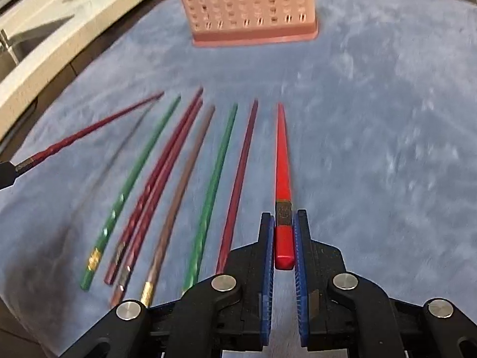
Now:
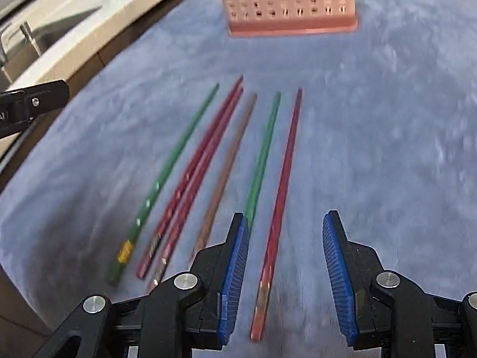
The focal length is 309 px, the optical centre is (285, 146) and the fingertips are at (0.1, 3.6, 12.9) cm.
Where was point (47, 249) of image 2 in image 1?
[26, 257]
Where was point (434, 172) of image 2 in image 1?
[383, 180]
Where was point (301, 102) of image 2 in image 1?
[256, 113]
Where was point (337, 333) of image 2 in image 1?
[286, 334]
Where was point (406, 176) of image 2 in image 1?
[356, 185]
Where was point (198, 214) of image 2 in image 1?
[158, 224]
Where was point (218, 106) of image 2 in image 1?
[179, 118]
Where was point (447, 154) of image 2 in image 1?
[398, 162]
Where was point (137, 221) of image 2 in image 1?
[105, 231]
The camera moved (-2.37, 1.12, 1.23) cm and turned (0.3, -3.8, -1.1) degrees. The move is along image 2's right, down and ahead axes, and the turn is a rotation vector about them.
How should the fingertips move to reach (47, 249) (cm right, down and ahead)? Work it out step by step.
Match in image 1: (26, 257)
Lens distortion: too large to triangulate
Depth by eye ≈ 22.8 cm
Right of the camera ≈ -23.8 cm
Down from the camera ≈ 10.3 cm
From the fingertips = (right, down, depth) - fingertips = (-23.8, 10.3, 22.8) - (0.1, 3.6, 12.9) = (-23.9, 6.7, 9.9) cm
Between the fingers? no
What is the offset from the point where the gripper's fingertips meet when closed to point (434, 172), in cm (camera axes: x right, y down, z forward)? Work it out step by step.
Match in image 1: (383, 180)
Lens distortion: too large to triangulate
Depth by eye ≈ 23.2 cm
Right of the camera ≈ 12.2 cm
Down from the camera ≈ 2.1 cm
From the fingertips = (right, down, depth) - fingertips = (12.2, 2.1, 23.2) - (0.1, 3.6, 12.9) = (12.1, -1.5, 10.3) cm
Between the fingers? no
